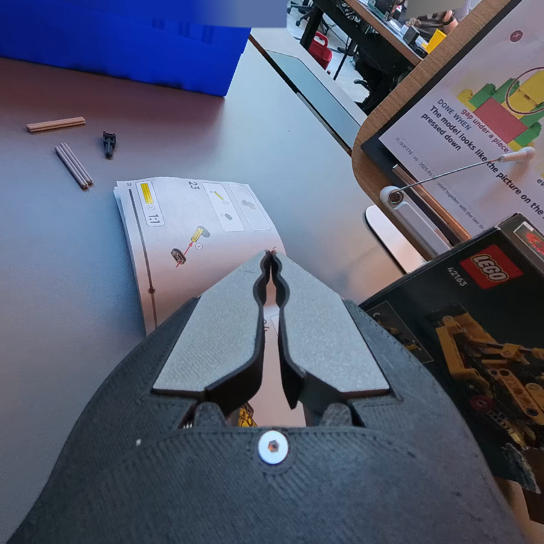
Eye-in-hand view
From the camera, how far is the surface at (17, 378)?
116 mm
camera to the surface at (430, 45) longer than camera to the surface at (71, 244)?
Yes
Length of the straight line joining the surface at (493, 57) and the surface at (305, 323)?
256 mm
Judge whether the surface at (493, 57) lies more than 400 mm away from the camera.
No
Quick one: depth of the surface at (305, 323)?
84 mm
What's the depth to the surface at (158, 96)?
266 mm
